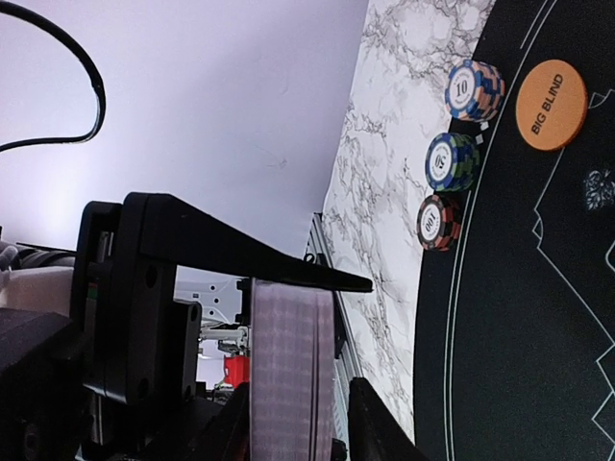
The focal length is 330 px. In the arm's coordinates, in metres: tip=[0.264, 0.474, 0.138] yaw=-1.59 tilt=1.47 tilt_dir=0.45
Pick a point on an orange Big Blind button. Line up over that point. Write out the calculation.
Orange Big Blind button: at (552, 100)
Spot straight below the gripper: (303, 395)
Error right in the image ~ 0.070 m
Error up in the image ~ 0.110 m
Image right, in the arm's axes = (cos(yaw), sin(yaw)) = (cos(-1.59), sin(-1.59)) = (-0.019, -1.000)
Image up, in the arm's axes = (-sin(yaw), cos(yaw)) = (1.000, -0.019)
Move = error right * image right + error up * image up = 0.070 * (-0.019, -1.000) + 0.110 * (1.000, -0.019) = (0.109, -0.072) m
Goal = tip + move = (0.264, 0.474) + (0.109, -0.072) = (0.373, 0.402) m
Distance to move = sqrt(0.109**2 + (-0.072)**2) = 0.131 m
Lined up before the move (within 0.02 m)? 0.131 >= 0.02, so no
